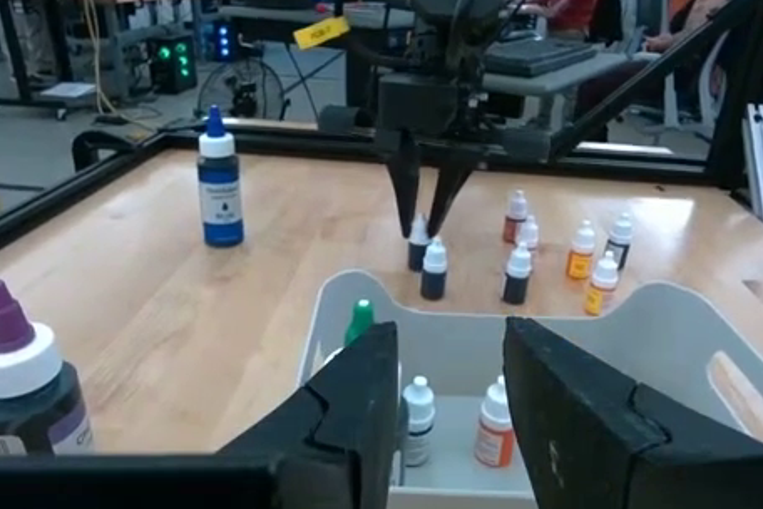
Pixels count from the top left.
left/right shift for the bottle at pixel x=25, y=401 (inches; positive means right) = -5.4
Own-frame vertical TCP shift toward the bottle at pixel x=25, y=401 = down
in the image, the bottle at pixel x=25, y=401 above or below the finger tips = below
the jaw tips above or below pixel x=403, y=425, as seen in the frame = above
